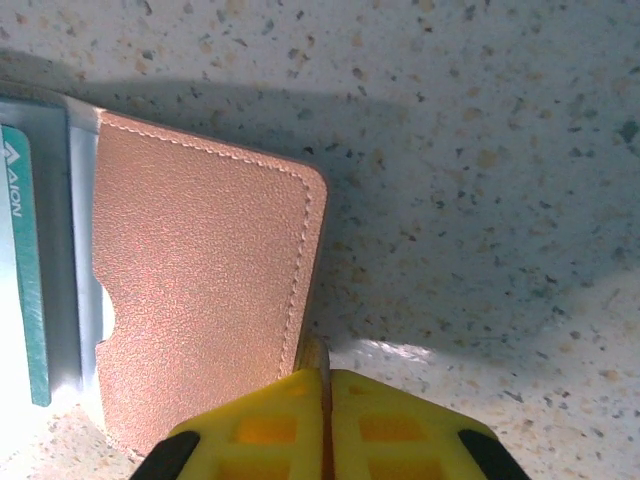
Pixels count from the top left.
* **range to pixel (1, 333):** 11.7 centimetres.
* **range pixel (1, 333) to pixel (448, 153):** 13.7 centimetres.
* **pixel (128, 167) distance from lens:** 9.2 centimetres.
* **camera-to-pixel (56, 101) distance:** 10.2 centimetres.
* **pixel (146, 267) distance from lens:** 9.7 centimetres.
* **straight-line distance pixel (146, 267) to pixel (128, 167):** 2.5 centimetres.
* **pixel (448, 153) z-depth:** 8.7 centimetres.
